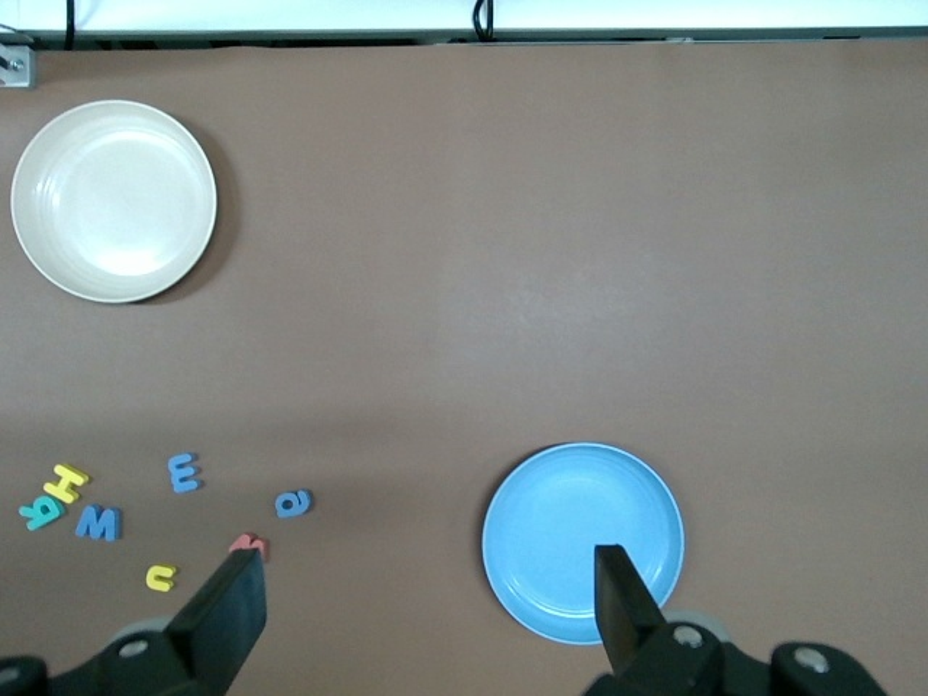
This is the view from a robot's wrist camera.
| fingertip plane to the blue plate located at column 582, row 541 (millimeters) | 381 |
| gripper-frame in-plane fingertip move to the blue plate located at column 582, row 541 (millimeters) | 130 to the right, then 178 down |
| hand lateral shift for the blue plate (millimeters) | 130 to the right |
